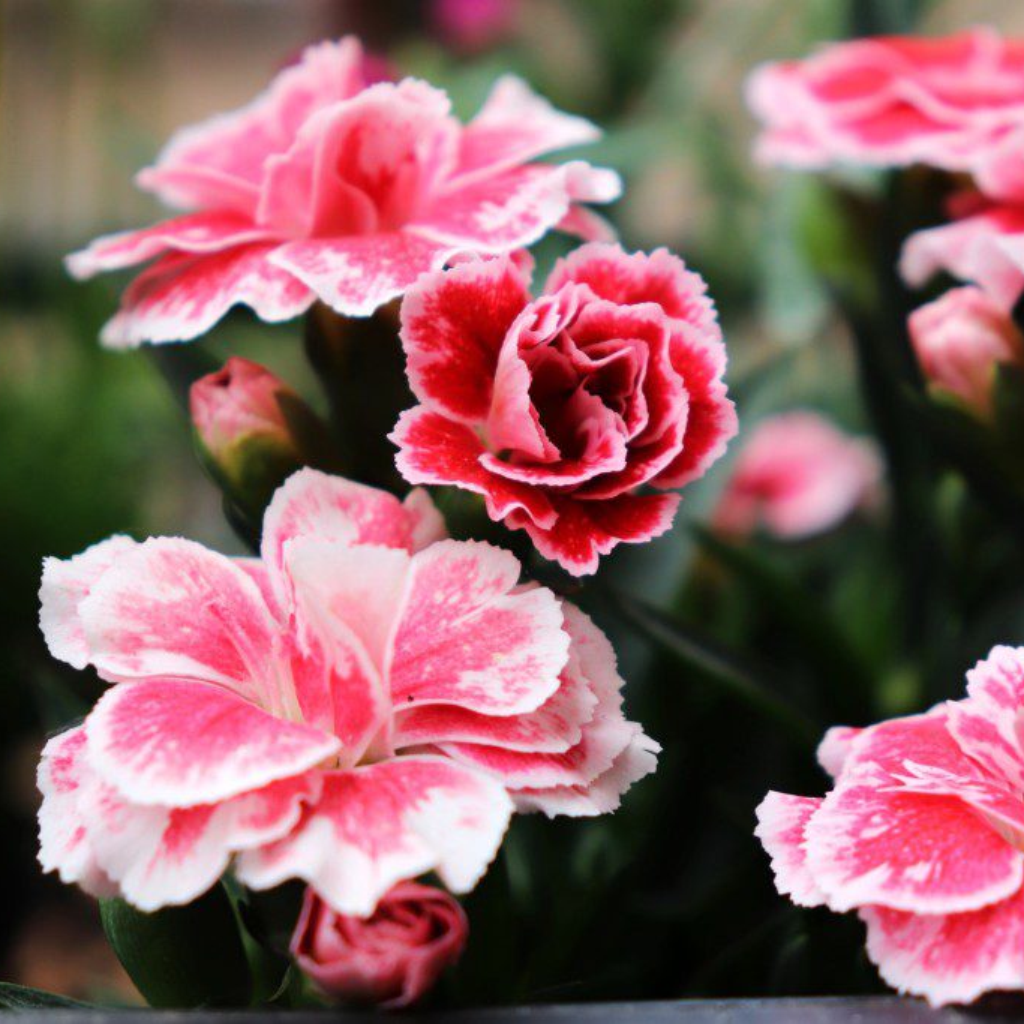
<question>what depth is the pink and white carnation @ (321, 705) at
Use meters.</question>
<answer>about 0.173m</answer>
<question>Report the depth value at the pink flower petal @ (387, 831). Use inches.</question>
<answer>about 6.3in</answer>
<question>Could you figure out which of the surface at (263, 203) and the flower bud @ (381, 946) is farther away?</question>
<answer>the surface at (263, 203)</answer>
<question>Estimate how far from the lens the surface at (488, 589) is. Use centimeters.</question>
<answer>about 17.7cm</answer>
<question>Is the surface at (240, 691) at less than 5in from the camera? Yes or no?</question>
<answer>no</answer>
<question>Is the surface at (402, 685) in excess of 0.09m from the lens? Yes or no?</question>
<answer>yes</answer>
